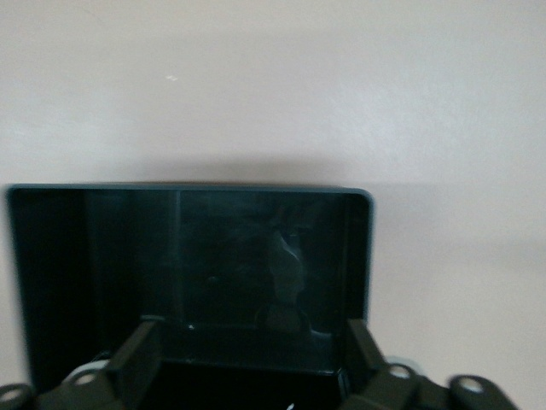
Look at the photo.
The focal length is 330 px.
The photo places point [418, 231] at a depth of 0.347 meters.
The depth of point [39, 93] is 0.374 meters.
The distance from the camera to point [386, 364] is 0.112 meters.
